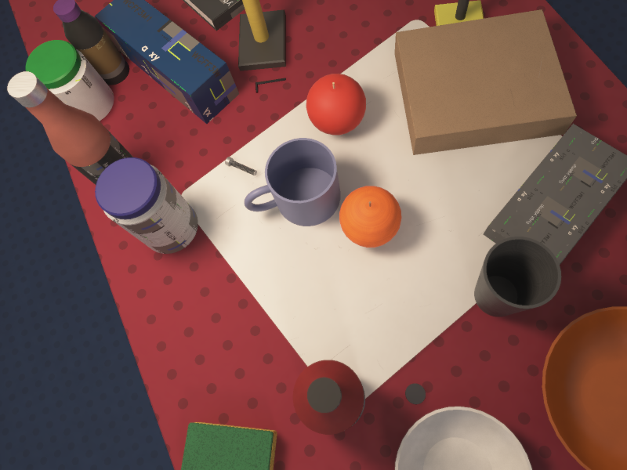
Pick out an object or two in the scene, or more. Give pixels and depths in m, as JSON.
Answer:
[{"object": "box", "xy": [482, 83], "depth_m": 0.636}]

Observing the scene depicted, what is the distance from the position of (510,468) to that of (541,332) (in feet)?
0.50

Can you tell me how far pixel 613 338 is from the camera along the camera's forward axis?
1.803 ft

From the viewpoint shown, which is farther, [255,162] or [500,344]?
[255,162]

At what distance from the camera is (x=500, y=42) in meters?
0.65

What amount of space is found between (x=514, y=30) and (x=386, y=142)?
222mm

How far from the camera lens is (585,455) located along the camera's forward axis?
0.50 metres

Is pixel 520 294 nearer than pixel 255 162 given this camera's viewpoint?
Yes

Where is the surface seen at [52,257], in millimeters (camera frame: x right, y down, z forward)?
(-798, 68, 1513)

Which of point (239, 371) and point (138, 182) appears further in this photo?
point (239, 371)

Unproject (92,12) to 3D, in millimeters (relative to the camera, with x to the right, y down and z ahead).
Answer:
(-364, -367, 818)

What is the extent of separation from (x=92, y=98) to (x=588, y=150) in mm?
660

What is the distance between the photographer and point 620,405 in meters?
0.53

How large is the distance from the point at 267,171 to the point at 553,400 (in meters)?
0.41

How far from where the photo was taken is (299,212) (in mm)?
603

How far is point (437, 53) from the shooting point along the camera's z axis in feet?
2.16

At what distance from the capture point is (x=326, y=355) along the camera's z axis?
589 millimetres

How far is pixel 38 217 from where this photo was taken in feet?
5.14
